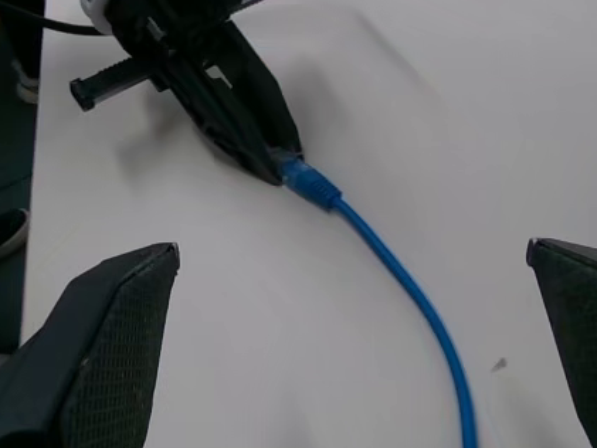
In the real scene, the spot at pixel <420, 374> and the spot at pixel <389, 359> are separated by 1.2 centimetres, point to point.
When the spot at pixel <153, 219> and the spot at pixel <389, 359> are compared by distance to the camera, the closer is the spot at pixel <389, 359>.
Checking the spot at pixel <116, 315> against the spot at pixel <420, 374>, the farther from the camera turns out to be the spot at pixel <420, 374>.
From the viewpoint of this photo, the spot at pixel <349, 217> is 23.8 centimetres away.
